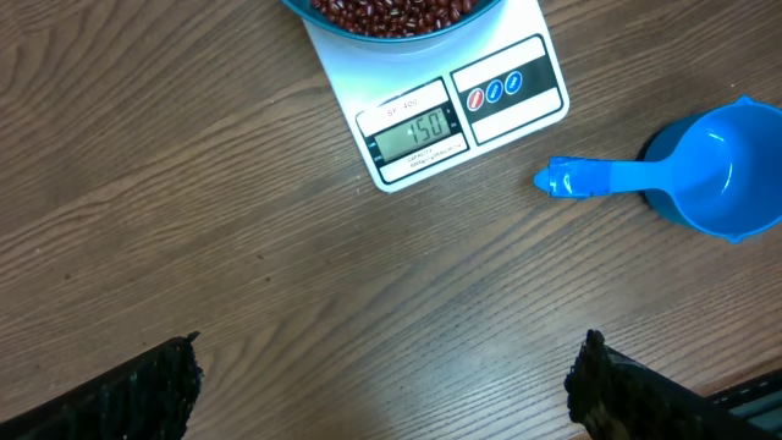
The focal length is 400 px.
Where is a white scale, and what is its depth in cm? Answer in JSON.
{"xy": [446, 95], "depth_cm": 28.1}
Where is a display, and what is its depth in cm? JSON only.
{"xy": [424, 128], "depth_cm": 28.8}
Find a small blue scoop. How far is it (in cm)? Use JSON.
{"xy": [706, 175], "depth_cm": 29.9}
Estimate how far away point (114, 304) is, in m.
0.33
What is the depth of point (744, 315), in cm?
31.4
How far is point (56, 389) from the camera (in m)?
0.34
